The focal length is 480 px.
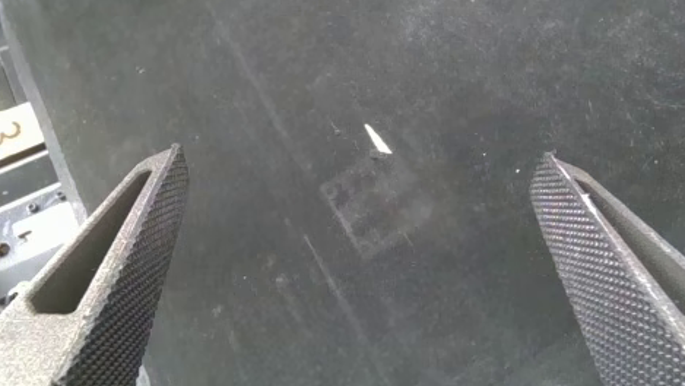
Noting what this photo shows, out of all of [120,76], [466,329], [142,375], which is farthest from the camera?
[120,76]

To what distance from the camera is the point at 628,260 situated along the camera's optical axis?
95 millimetres

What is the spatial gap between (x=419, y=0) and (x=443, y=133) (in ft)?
0.274

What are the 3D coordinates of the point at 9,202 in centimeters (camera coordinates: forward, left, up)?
(40.4, 29.4, -0.8)

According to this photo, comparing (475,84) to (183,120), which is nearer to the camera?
(475,84)

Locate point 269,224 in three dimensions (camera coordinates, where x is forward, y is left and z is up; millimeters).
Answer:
(276, 43, -18)

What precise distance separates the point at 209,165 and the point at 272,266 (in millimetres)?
80

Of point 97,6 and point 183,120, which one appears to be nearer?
point 183,120

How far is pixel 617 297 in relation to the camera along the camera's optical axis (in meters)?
0.097

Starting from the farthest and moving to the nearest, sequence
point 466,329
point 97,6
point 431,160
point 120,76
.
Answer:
1. point 97,6
2. point 120,76
3. point 431,160
4. point 466,329

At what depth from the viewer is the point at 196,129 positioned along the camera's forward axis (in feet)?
1.014

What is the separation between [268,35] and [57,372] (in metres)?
0.273

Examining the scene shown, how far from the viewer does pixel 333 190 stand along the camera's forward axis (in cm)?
26.7

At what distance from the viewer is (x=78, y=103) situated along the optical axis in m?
0.353

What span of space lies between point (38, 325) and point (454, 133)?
0.215 metres

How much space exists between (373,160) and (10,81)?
388 mm

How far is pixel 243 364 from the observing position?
26.2 centimetres

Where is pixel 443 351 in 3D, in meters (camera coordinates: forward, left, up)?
(0.229, -0.048, -0.076)

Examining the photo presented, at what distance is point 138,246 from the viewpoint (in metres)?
0.093

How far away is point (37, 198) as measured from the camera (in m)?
0.406

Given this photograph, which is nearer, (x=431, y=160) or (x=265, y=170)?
(x=431, y=160)

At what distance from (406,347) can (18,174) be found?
0.366m

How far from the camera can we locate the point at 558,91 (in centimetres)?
23.9
